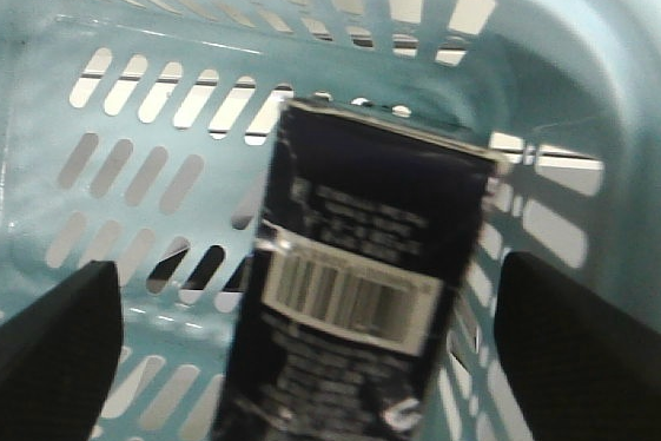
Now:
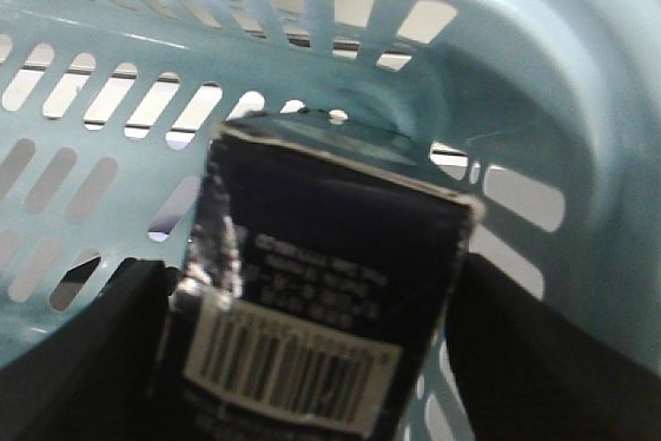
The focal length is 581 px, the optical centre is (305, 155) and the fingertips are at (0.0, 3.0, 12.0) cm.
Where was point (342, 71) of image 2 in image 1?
[404, 68]
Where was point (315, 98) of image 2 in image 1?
[379, 95]
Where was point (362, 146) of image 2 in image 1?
[413, 124]
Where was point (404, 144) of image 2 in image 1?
[465, 135]
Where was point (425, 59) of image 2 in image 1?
[478, 52]
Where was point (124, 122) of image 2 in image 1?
[207, 123]
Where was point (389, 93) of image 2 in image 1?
[449, 88]
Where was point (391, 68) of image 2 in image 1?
[449, 64]
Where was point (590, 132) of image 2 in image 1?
[617, 98]
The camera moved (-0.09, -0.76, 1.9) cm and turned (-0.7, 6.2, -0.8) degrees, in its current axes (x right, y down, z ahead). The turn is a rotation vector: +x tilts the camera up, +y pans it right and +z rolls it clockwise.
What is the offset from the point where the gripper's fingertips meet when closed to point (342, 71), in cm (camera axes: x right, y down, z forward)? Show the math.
In image 1: (404, 68)
Lens distortion: small
Corrected for the turn = (404, 68) rotated by (0.7, -6.2, 0.8) degrees = (342, 63)
Shift in y = 63 - 71 = -8 px, too small to triangulate
Estimated depth ≈ 22.0 cm
Right of the camera = (x - centre x) · depth / focal length = (342 - 305) · 22.0 / 581 = 1.4 cm
Down from the camera = (y - centre y) · depth / focal length = (71 - 155) · 22.0 / 581 = -3.2 cm
Offset = (right, down, depth) - fingertips = (1.4, -3.2, 22.0) - (0.0, 3.0, 12.0) = (1.4, -6.2, 10.0) cm
Between the fingers? no
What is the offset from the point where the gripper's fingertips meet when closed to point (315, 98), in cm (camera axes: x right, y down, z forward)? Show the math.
In image 1: (379, 95)
Lens distortion: small
Corrected for the turn = (379, 95) rotated by (0.7, -6.2, 0.8) degrees = (317, 89)
Shift in y = 89 - 98 = -9 px, too small to triangulate
Estimated depth ≈ 23.5 cm
Right of the camera = (x - centre x) · depth / focal length = (315 - 305) · 23.5 / 581 = 0.4 cm
Down from the camera = (y - centre y) · depth / focal length = (98 - 155) · 23.5 / 581 = -2.3 cm
Offset = (right, down, depth) - fingertips = (0.4, -2.3, 23.5) - (0.0, 3.0, 12.0) = (0.4, -5.3, 11.5) cm
Between the fingers? no
